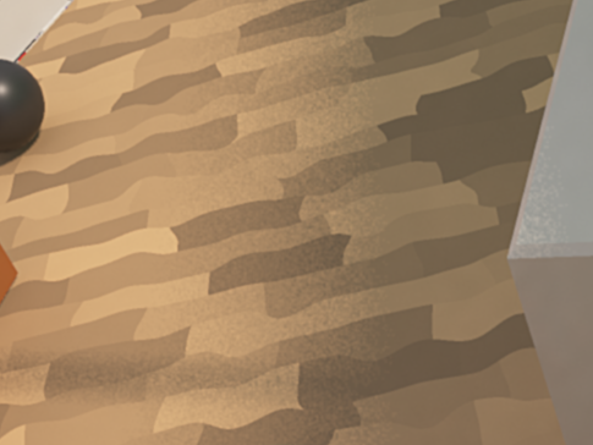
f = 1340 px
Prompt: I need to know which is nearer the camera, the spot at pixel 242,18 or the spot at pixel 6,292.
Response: The spot at pixel 6,292

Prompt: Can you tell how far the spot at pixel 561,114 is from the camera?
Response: Around 30.8 centimeters

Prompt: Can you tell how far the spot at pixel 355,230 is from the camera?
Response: Around 48.3 centimeters

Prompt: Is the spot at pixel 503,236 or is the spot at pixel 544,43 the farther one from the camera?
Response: The spot at pixel 544,43

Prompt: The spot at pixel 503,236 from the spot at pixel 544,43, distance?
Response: Around 11.1 centimeters

